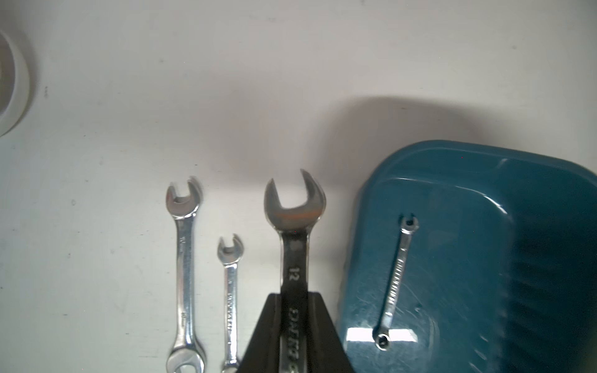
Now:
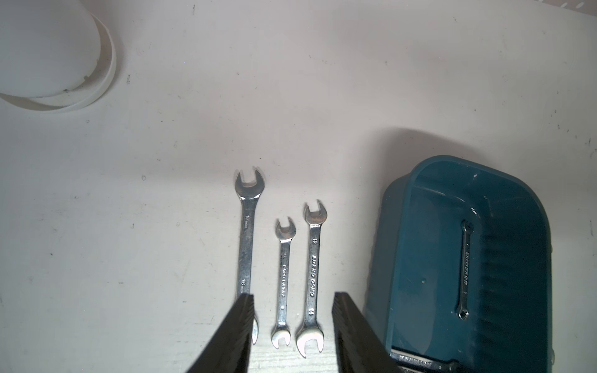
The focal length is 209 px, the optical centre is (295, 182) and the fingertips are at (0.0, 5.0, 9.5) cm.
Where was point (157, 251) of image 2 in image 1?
[94, 281]
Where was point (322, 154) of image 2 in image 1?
[272, 148]
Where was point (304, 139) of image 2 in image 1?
[248, 132]
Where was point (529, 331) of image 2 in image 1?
out of view
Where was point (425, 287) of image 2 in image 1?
[420, 316]
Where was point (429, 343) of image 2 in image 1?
out of view
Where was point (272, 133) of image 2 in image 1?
[208, 130]
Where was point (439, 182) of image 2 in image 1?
[436, 171]
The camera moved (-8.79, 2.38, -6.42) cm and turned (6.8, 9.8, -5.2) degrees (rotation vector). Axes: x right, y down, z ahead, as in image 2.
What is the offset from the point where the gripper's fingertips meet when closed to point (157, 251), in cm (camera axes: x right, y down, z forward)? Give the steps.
In image 1: (94, 281)
Lens distortion: small
Corrected for the turn = (94, 281) rotated by (-6.8, -9.8, 5.2) degrees = (-23, 314)
Disparity in x = -23 - 157 = -180 px
Pixels from centre = -23 - 295 = -318 px
Depth = (focal length * move right - pixels from centre * move ahead) / disparity = (209 * (-8.79) - (-318) * (-6.42)) / (-180) = (-1837.11 - 2041.56) / (-180) = -3878.67 / (-180) = 21.5 cm
Right of the camera: about -14.2 cm
Down from the camera: about 6.7 cm
From the fingertips = (right, down, depth) - fingertips = (-14.2, 6.7, 21.5) - (0.0, 5.0, 9.5) = (-14.2, 1.7, 12.0) cm
If I closed now, would that point be between the fingertips? no
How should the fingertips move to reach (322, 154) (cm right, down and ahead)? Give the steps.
In image 1: (272, 148)
Lens distortion: small
Corrected for the turn = (272, 148) rotated by (-6.8, -9.8, 5.2) degrees = (237, 169)
Disparity in x = 237 - 322 = -85 px
Pixels from centre = 237 - 295 = -58 px
Depth = (focal length * move right - pixels from centre * move ahead) / disparity = (209 * (-8.79) - (-58) * (-6.42)) / (-85) = (-1837.11 - 372.36) / (-85) = -2209.47 / (-85) = 26.0 cm
Right of the camera = (x - centre x) * depth / focal length = (322 - 295) * 26.0 / 209 = 3.4 cm
Down from the camera = (y - centre y) * depth / focal length = (154 - 182) * 26.0 / 209 = -3.5 cm
From the fingertips = (right, down, depth) - fingertips = (3.4, -3.5, 26.0) - (0.0, 5.0, 9.5) = (3.4, -8.5, 16.5) cm
If I closed now, would that point be between the fingertips? no
